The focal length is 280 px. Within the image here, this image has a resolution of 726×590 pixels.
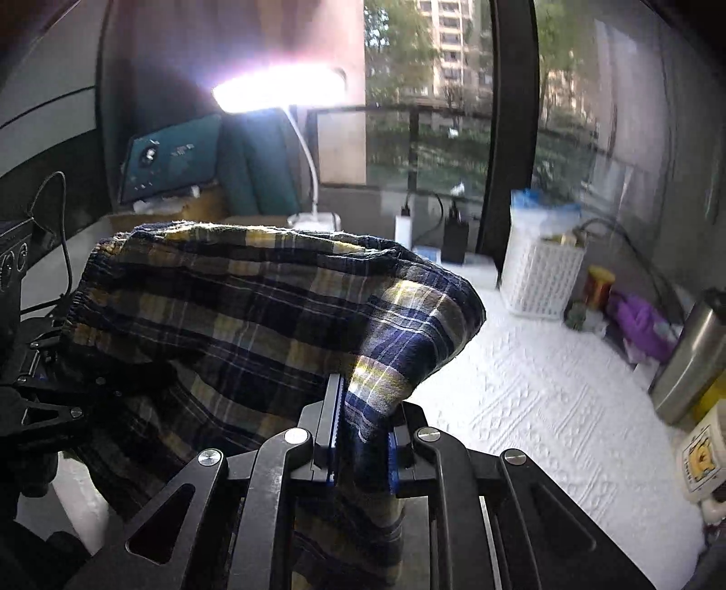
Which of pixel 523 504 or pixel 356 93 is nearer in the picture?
pixel 523 504

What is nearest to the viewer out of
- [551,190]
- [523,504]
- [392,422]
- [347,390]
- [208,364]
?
[523,504]

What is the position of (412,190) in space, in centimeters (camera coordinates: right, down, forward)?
(9.6, -21.5, 46.7)

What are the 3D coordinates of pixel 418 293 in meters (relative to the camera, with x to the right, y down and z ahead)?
(0.025, -0.007, 0.118)

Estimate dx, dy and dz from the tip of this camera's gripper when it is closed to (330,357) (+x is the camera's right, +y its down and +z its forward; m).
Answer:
(-0.015, -0.014, 0.003)

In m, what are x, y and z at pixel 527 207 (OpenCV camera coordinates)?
(0.218, -0.133, 0.297)

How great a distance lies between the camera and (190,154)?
41.5cm

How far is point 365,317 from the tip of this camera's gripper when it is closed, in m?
0.033

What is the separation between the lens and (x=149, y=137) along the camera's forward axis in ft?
1.295

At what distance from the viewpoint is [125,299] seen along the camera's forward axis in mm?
131

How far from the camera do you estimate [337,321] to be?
5.34 inches

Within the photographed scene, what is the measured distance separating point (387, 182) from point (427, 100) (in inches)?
6.93

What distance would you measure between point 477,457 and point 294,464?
0.054 metres

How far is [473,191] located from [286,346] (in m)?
0.451

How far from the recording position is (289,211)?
19.54 inches

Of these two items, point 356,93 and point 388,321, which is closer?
point 388,321

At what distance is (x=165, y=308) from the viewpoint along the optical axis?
13.5 centimetres

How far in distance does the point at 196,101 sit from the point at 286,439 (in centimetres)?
68.8

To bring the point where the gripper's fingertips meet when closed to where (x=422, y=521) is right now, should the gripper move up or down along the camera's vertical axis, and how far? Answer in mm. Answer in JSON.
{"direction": "down", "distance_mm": 109}

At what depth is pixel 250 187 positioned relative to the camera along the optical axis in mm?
498

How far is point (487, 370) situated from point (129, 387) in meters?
0.316

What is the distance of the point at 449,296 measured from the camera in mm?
110

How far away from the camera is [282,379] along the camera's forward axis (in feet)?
0.432

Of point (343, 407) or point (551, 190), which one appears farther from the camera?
point (551, 190)

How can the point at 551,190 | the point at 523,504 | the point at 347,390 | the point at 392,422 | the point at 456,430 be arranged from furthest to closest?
the point at 551,190 > the point at 456,430 > the point at 347,390 > the point at 392,422 > the point at 523,504

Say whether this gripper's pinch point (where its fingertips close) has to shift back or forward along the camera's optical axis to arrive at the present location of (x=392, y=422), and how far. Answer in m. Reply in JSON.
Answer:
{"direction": "back", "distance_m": 0.039}

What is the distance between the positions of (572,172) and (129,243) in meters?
0.574
